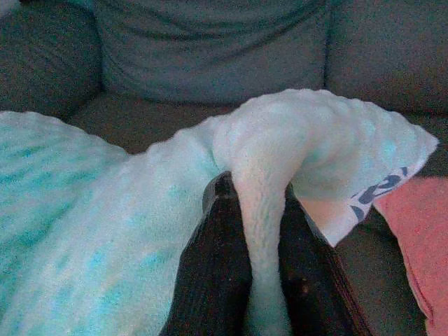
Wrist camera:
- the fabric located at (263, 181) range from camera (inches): 2.8
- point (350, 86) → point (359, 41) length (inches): 3.1
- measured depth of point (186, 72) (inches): 22.1
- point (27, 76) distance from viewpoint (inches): 19.8
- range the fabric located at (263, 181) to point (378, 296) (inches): 13.1
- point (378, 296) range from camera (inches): 12.5
